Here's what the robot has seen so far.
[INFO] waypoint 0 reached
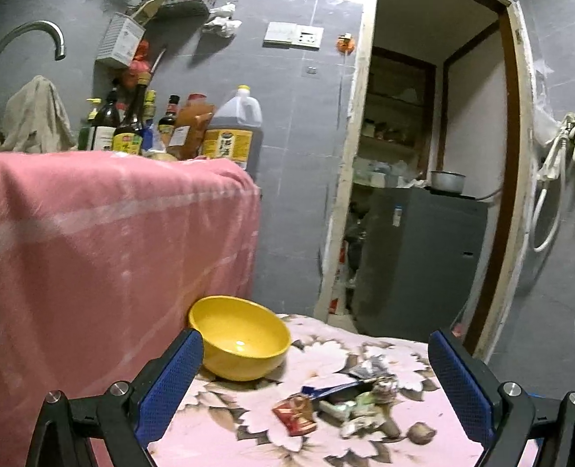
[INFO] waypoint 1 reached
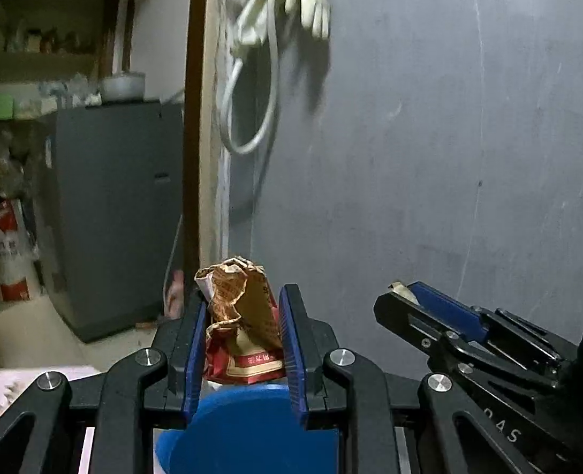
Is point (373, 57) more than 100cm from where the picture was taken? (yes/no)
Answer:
no
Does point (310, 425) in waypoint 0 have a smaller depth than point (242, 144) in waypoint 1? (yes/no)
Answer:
yes
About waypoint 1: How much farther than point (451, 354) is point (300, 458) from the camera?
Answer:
about 32.7cm
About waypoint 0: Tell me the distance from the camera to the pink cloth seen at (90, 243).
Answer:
about 10.9cm
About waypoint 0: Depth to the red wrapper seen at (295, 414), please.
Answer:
about 23.3cm
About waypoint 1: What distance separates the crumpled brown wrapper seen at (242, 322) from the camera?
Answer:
about 11.2cm
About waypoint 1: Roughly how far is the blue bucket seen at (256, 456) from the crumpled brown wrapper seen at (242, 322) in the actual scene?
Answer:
about 48.1cm
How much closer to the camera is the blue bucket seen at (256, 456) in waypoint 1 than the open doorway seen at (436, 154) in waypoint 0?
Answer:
134.3cm
